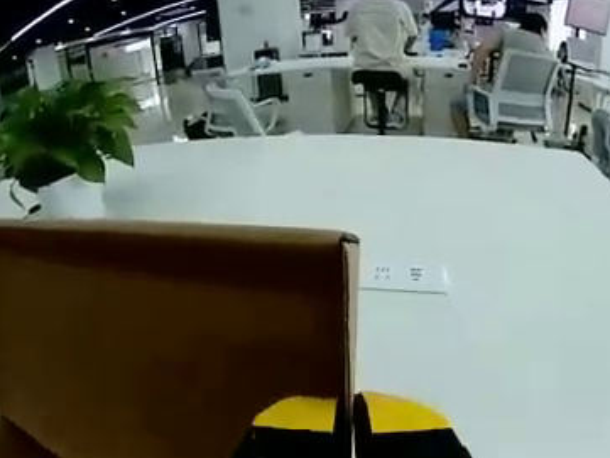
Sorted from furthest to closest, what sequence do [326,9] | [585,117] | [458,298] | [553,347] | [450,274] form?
[326,9]
[585,117]
[450,274]
[458,298]
[553,347]

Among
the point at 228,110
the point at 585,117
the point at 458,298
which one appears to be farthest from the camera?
the point at 585,117

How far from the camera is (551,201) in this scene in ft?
1.79

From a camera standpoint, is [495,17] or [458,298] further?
[495,17]

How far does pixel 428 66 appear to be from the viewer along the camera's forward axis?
8.298 feet

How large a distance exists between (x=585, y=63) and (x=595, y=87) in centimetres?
24.6

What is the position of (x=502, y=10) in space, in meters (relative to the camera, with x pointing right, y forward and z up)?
(1.663, 2.317, 1.919)

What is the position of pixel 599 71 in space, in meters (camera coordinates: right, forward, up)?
(2.693, 2.231, 1.504)

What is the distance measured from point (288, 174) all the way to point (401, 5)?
211.0cm

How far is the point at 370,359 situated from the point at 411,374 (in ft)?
0.14

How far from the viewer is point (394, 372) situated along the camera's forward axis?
313mm

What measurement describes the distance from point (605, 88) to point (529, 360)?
3463 mm

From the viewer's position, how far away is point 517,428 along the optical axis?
232mm

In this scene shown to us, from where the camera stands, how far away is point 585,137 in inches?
98.23

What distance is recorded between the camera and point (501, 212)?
53.8 cm

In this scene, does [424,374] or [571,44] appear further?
[571,44]

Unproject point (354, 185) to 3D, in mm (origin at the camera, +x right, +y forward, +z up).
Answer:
(93, 671, 84)

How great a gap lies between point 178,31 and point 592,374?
665.7 centimetres

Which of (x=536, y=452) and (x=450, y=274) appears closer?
(x=536, y=452)

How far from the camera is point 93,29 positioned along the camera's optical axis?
4992mm

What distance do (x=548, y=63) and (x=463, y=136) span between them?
94.8cm

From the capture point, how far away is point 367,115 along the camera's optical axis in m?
2.81

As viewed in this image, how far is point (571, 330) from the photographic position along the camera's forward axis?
0.31m
